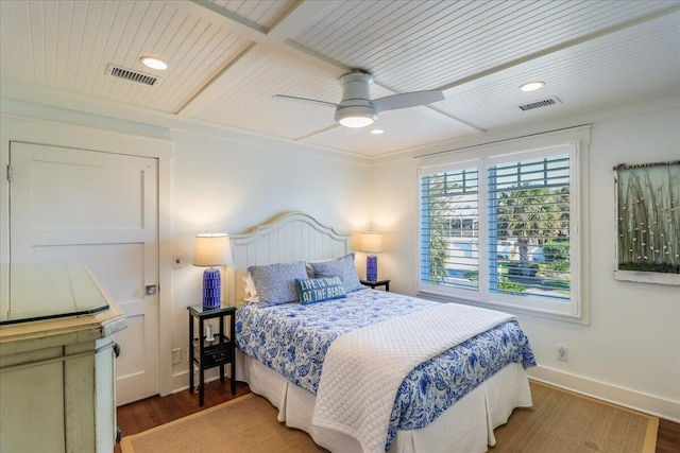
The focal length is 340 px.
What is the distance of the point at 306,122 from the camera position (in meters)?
3.23

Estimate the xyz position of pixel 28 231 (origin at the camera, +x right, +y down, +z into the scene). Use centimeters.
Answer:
(-225, 4, 243)

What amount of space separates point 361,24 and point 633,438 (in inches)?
128

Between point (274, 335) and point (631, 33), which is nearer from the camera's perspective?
point (631, 33)

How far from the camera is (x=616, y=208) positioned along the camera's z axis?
9.28 ft

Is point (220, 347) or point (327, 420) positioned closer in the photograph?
point (327, 420)

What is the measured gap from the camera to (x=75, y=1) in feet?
4.95

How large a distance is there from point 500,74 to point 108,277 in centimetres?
335

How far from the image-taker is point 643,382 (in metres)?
2.73

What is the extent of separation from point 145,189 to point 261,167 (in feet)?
3.93

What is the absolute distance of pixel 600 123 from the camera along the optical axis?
2924 mm

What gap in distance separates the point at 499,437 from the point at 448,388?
0.85m

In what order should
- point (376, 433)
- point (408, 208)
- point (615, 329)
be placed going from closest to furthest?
1. point (376, 433)
2. point (615, 329)
3. point (408, 208)

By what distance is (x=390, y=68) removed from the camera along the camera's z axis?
2145 mm

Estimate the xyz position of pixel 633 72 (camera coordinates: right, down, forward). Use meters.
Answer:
(1.97, -1.03, 2.26)

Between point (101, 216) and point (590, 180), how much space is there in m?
4.17

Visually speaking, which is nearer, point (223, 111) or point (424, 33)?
point (424, 33)

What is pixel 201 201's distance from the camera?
3271 millimetres

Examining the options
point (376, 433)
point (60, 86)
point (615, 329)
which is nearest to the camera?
point (376, 433)

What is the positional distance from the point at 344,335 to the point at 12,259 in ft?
7.86

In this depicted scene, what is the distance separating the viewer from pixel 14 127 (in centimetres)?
239

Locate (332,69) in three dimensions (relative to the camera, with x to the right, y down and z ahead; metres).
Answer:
(-0.05, -0.99, 2.13)

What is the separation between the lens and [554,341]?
319 cm
